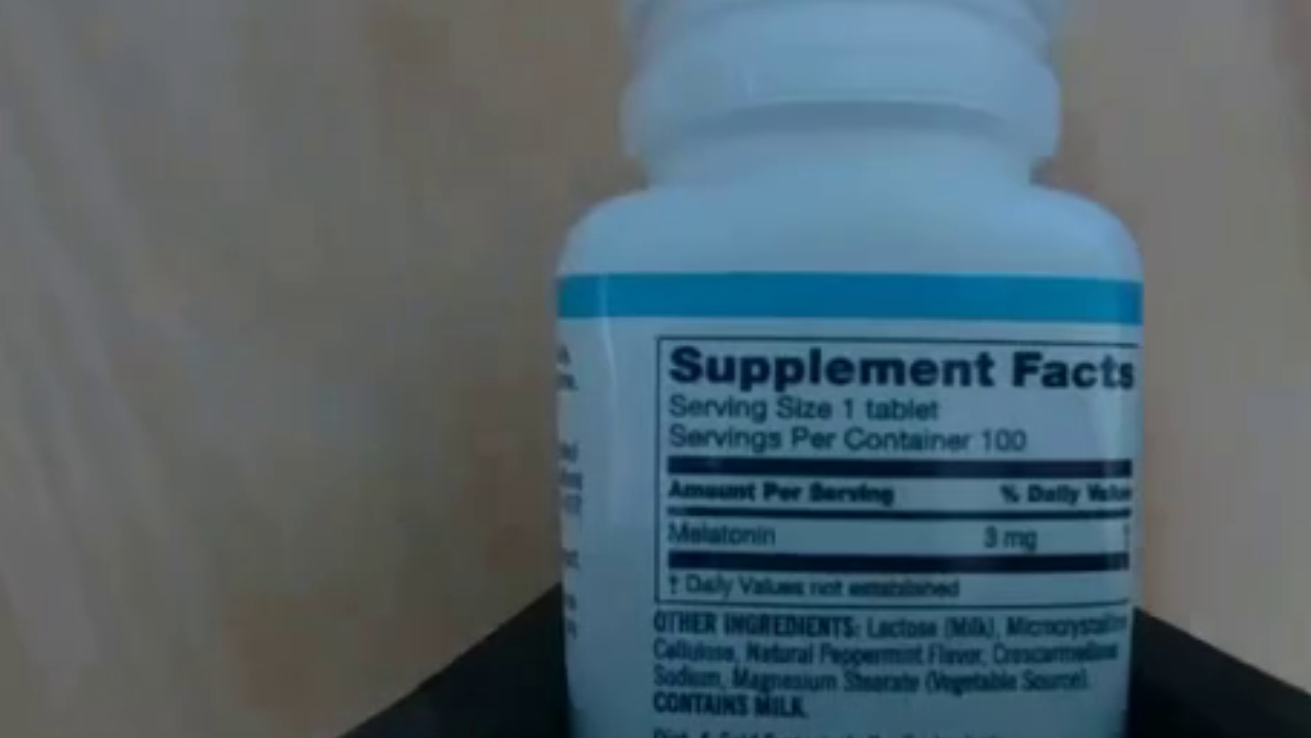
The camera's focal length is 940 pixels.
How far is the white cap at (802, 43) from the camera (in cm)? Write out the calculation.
True size ≈ 3.5 cm
Edge pixels: (635, 43), (1047, 43)
Size in the image = 1047 - 635 = 412 px
Distance from the camera = focal length * true size / size in the image = 940 * 3.5 / 412 = 8.0 cm
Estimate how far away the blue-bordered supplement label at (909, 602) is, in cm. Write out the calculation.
True size ≈ 4.3 cm
Edge pixels: (569, 602), (1130, 602)
Size in the image = 1130 - 569 = 561 px
Distance from the camera = focal length * true size / size in the image = 940 * 4.3 / 561 = 7.2 cm
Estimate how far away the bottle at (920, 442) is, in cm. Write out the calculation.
True size ≈ 4.5 cm
Edge pixels: (560, 442), (1136, 442)
Size in the image = 1136 - 560 = 576 px
Distance from the camera = focal length * true size / size in the image = 940 * 4.5 / 576 = 7.3 cm
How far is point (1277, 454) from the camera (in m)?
0.132
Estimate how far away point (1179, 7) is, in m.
0.131
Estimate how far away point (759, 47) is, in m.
0.073
